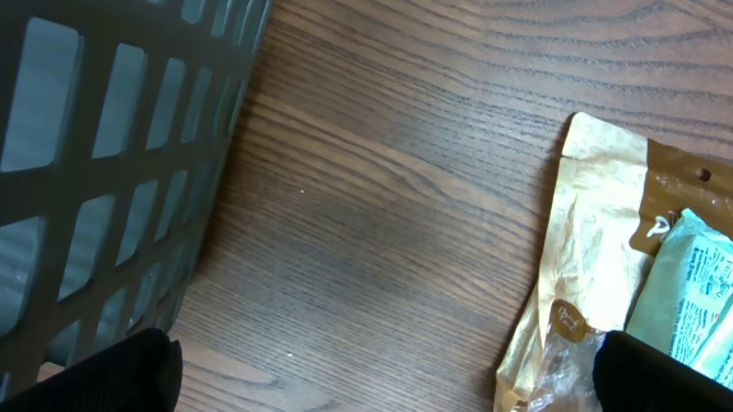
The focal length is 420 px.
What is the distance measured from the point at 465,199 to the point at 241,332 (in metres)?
0.161

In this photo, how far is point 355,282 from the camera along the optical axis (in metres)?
0.250

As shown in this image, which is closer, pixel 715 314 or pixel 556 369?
pixel 715 314

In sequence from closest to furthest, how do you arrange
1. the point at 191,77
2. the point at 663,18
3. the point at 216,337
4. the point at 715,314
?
1. the point at 191,77
2. the point at 715,314
3. the point at 663,18
4. the point at 216,337

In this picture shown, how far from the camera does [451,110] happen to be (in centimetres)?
22.8

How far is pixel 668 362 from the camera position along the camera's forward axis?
74 millimetres

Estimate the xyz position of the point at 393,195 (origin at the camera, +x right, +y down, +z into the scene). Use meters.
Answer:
(0.016, -0.006, 0.239)

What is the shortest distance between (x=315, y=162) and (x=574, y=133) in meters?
0.142

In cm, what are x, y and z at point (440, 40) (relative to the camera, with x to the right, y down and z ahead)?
(4.0, -8.9, 22.2)

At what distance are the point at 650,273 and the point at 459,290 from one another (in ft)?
0.325

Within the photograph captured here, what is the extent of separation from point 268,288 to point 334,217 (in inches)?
2.43

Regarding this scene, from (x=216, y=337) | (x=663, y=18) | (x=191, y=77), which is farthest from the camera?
(x=216, y=337)

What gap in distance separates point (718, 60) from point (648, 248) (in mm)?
107

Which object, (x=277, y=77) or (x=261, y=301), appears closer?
(x=277, y=77)

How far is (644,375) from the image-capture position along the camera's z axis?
76mm

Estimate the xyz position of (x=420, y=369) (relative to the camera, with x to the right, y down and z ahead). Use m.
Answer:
(0.034, 0.102, 0.258)

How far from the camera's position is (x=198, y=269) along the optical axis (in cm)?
25.6

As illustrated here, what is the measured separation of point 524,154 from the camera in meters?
0.229

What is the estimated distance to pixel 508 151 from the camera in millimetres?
230

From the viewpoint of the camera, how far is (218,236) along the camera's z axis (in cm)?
25.1

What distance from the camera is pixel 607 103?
221 mm

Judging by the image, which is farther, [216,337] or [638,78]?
[216,337]

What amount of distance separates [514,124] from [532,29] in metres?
0.050
